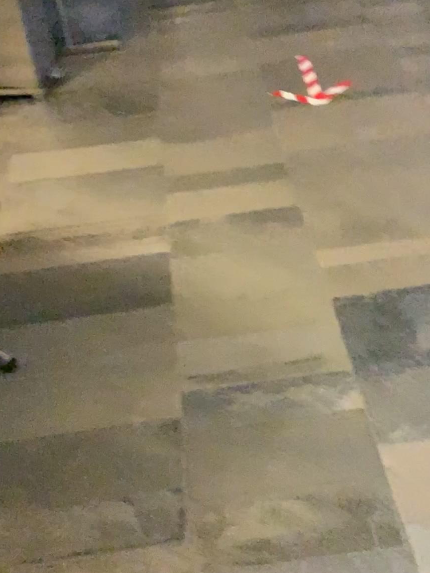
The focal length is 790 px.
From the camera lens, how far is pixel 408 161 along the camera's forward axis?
9.45ft

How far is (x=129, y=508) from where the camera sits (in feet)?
5.84

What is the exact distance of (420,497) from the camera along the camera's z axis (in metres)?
1.71

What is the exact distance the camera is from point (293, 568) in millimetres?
1610

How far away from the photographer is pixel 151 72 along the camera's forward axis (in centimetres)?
380

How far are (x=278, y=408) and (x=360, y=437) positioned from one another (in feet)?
0.73

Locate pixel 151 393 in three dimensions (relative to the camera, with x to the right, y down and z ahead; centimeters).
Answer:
(-17, 28, 207)

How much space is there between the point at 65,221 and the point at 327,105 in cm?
122

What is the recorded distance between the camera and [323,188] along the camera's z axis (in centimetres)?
279

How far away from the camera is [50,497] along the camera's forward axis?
184 centimetres

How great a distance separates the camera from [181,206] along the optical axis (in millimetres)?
2790

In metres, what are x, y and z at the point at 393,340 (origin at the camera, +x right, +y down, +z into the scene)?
(0.48, 0.15, 2.12)

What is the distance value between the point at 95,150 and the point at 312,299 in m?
1.31

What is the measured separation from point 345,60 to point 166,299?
1.81 meters

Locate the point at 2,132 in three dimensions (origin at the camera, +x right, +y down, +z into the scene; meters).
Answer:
(-0.90, -0.65, 3.41)

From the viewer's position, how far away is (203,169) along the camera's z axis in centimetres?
298

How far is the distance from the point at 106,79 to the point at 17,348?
1.89 meters
